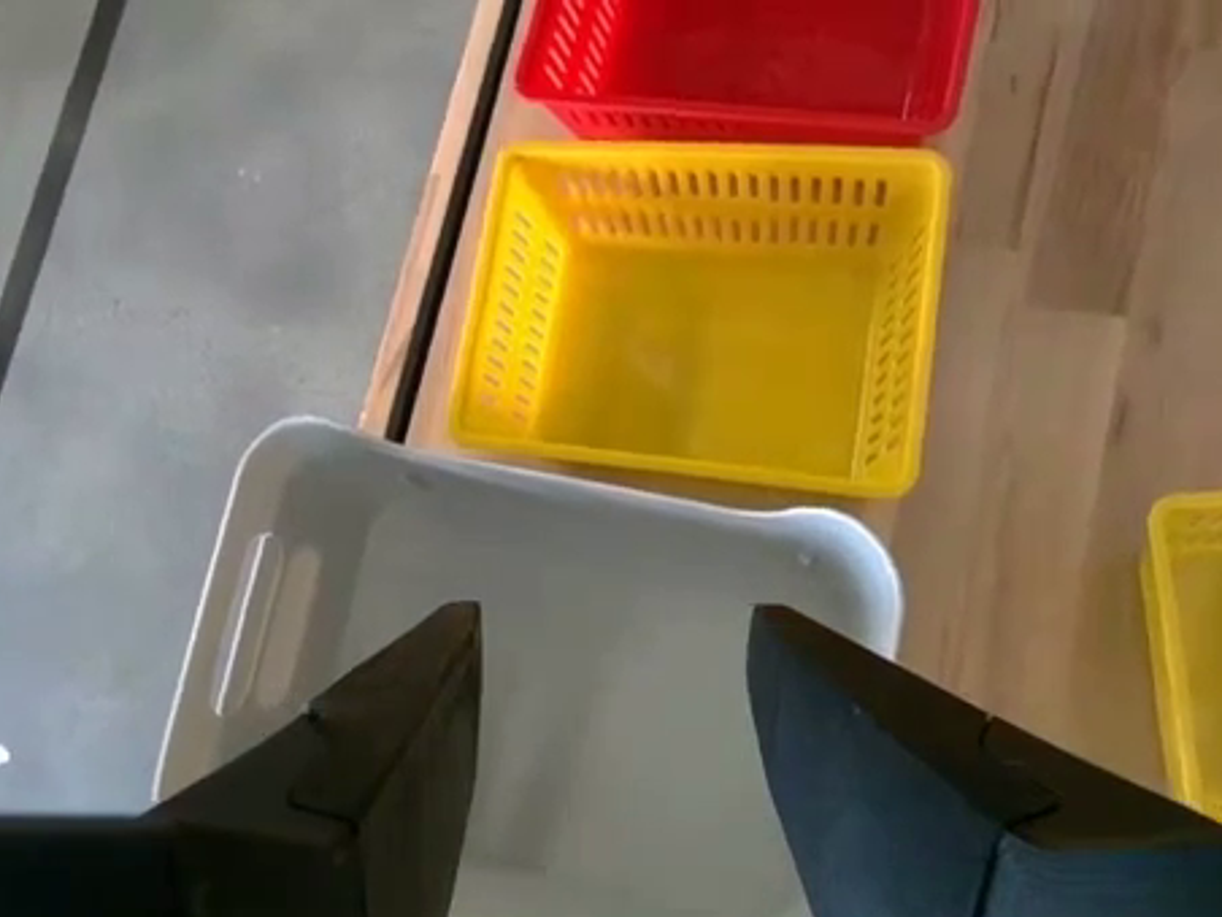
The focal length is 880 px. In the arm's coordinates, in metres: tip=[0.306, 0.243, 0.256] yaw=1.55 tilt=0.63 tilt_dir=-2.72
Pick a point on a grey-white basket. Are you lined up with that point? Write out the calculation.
Grey-white basket: pixel (523, 609)
Where the gripper would land if it went straight down: (772, 673)
Offset right in the picture ≈ -0.092 m
Offset up in the picture ≈ 0.024 m
Picture right, in the arm's axes = (cos(yaw), sin(yaw)) = (cos(1.55), sin(1.55)) = (0.021, 1.000)
Picture up, in the arm's axes = (-sin(yaw), cos(yaw)) = (-1.000, 0.021)
Move = offset right · picture right + offset up · picture up = -0.092 · (0.021, 1.000) + 0.024 · (-1.000, 0.021) = (-0.026, -0.091) m
New position = tip + move = (0.306, 0.243) + (-0.026, -0.091) = (0.280, 0.152) m
Length of the move = √((-0.026)² + (-0.091)²) = 0.095 m
Lined up (within 0.02 m)? 0.095 ≥ 0.02, so no
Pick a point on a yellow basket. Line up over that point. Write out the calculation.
Yellow basket: pixel (704, 320)
Where the gripper would land if it went straight down: (772, 673)
Offset right in the picture ≈ -0.017 m
Offset up in the picture ≈ 0.139 m
Picture right, in the arm's axes = (cos(yaw), sin(yaw)) = (cos(1.55), sin(1.55)) = (0.021, 1.000)
Picture up, in the arm's axes = (-sin(yaw), cos(yaw)) = (-1.000, 0.021)
Move = offset right · picture right + offset up · picture up = -0.017 · (0.021, 1.000) + 0.139 · (-1.000, 0.021) = (-0.139, -0.014) m
New position = tip + move = (0.306, 0.243) + (-0.139, -0.014) = (0.167, 0.229) m
Length of the move = √((-0.139)² + (-0.014)²) = 0.140 m
Lined up already (within 0.02 m)? 0.140 ≥ 0.02, so no
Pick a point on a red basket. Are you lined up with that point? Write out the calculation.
Red basket: pixel (744, 63)
Where the gripper would land if it went straight down: (772, 673)
Offset right in the picture ≈ 0.004 m
Offset up in the picture ≈ 0.256 m
Picture right, in the arm's axes = (cos(yaw), sin(yaw)) = (cos(1.55), sin(1.55)) = (0.021, 1.000)
Picture up, in the arm's axes = (-sin(yaw), cos(yaw)) = (-1.000, 0.021)
Move = offset right · picture right + offset up · picture up = 0.004 · (0.021, 1.000) + 0.256 · (-1.000, 0.021) = (-0.256, 0.009) m
New position = tip + move = (0.306, 0.243) + (-0.256, 0.009) = (0.050, 0.252) m
Length of the move = √((-0.256)² + 0.009²) = 0.256 m
Lined up (within 0.02 m)? 0.256 ≥ 0.02, so no
